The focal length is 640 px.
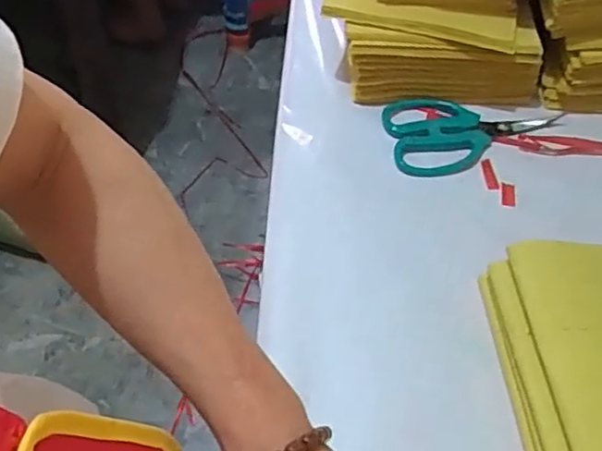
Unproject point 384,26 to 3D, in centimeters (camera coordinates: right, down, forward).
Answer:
(7.0, -16.6, 53.7)

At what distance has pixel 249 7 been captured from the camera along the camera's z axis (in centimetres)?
197.2

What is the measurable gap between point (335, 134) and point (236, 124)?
4.258 feet

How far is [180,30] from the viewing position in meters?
2.044

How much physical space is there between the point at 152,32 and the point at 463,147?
5.560 feet

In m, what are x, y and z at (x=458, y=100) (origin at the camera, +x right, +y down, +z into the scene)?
(0.141, -0.112, 0.576)

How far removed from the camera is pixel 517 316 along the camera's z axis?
410 mm

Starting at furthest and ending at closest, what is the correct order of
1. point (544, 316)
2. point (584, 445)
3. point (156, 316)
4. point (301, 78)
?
point (301, 78)
point (544, 316)
point (584, 445)
point (156, 316)

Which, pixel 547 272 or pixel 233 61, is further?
pixel 233 61

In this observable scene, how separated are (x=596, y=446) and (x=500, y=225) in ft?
0.645

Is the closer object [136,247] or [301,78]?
[136,247]

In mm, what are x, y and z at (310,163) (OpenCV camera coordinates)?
(8, -53, 548)

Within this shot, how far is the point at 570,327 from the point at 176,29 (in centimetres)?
186.7

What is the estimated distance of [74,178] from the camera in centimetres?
30.6

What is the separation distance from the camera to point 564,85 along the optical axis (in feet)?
1.843

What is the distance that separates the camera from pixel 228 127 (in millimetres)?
1831

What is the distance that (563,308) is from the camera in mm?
400

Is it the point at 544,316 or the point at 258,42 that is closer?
the point at 544,316

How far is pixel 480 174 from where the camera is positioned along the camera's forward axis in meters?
0.533

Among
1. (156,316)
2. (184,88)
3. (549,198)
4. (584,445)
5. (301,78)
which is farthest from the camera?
(184,88)

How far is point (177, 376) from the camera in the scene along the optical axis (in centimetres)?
30.4

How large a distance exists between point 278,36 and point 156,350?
71.63 inches

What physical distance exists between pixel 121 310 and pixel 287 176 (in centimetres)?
25.5
